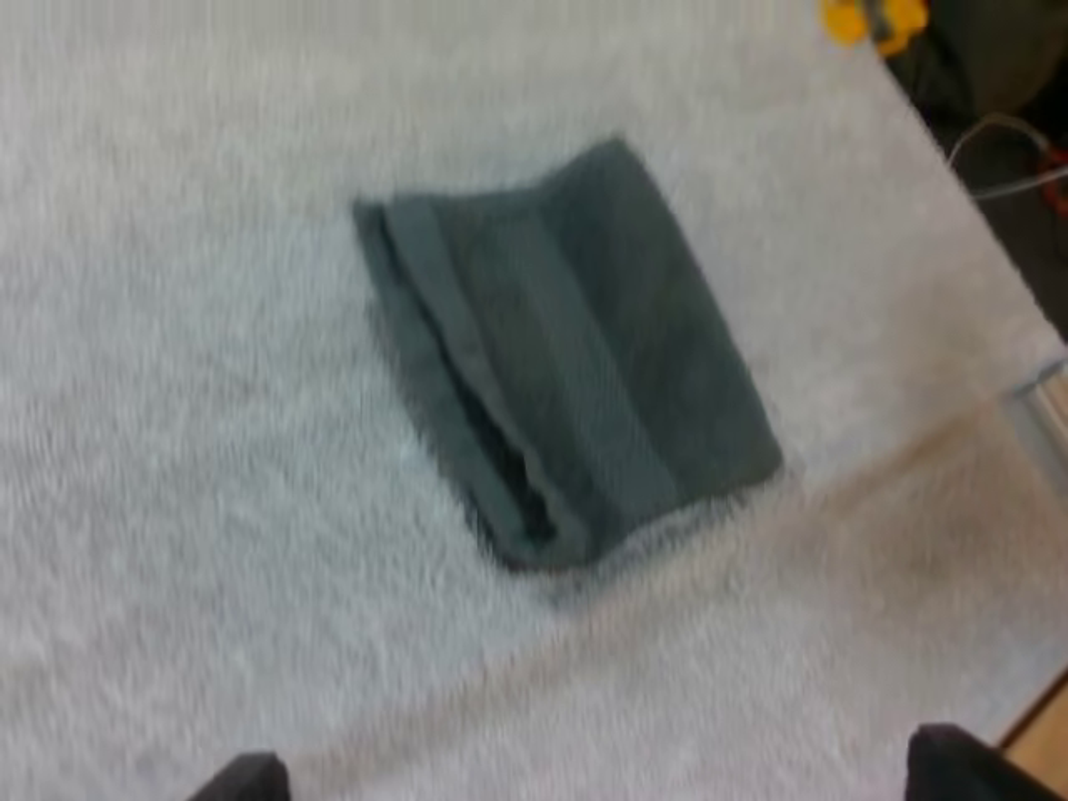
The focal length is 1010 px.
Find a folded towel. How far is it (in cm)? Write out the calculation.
Location: (558, 352)
Edge pixels: (487, 194), (643, 523)
Span in pixels = √((643 − 487)² + (523 − 194)²) = 364 px
Real span ≈ 14.3 cm
Depth = focal length × real span / span in pixels = 1010 × 14.3 / 364 = 39.7 cm
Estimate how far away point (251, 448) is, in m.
0.324
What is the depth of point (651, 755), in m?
0.363
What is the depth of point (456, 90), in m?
0.411
